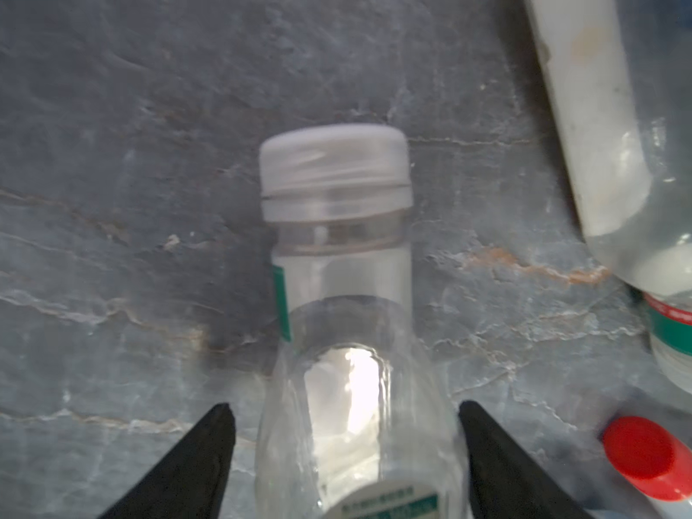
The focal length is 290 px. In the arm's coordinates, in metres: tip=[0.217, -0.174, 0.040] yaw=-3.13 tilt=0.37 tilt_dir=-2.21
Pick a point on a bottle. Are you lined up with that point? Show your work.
Bottle: at (653, 458)
Going straight down, the gripper lands at: (322, 371)
Gap right in the image ≈ 0.160 m
Gap up in the image ≈ -0.053 m
Image right, in the arm's axes = (cos(yaw), sin(yaw)) = (cos(-3.13), sin(-3.13)) = (-1.000, -0.012)
Image up, in the arm's axes = (-sin(yaw), cos(yaw)) = (0.012, -1.000)
Move = gap right × image right + gap up × image up = 0.160 × (-1.000, -0.012) + (-0.053) × (0.012, -1.000) = (-0.161, 0.051) m
Goal = tip + move = (0.217, -0.174) + (-0.161, 0.051) = (0.056, -0.123) m
Distance to move = √((-0.161)² + 0.051²) = 0.169 m
Lined up (within 0.02 m)? 0.169 ≥ 0.02, so no
